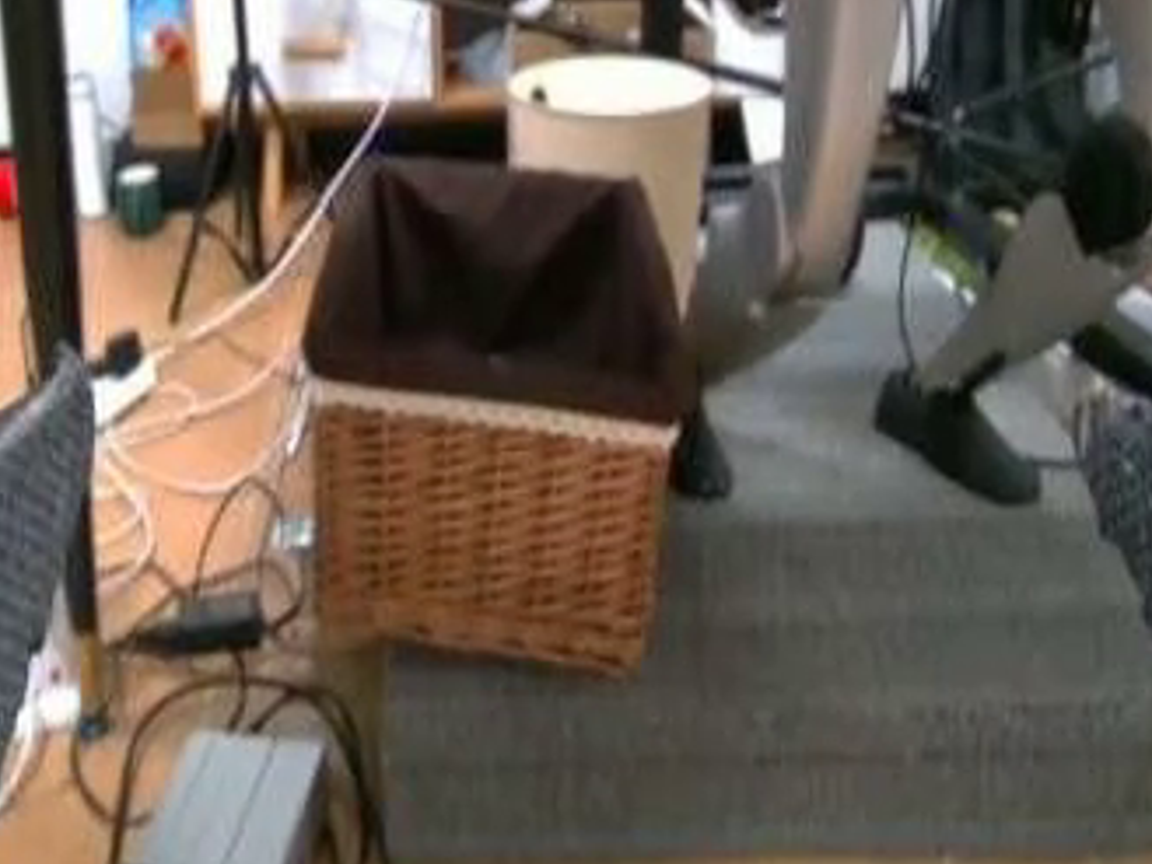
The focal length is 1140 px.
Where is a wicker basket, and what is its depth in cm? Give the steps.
Pixel: (491, 529)
Opposite edges: (320, 504), (656, 552)
Size in the image = √((656 - 320)² + (552 - 504)²) = 339 px
Physical size ≈ 28.4 cm
Distance from the camera = focal length · physical size / size in the image = 1140 · 28.4 / 339 = 95.5 cm
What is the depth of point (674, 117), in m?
1.307
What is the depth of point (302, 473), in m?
1.511
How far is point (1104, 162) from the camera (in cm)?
100.3
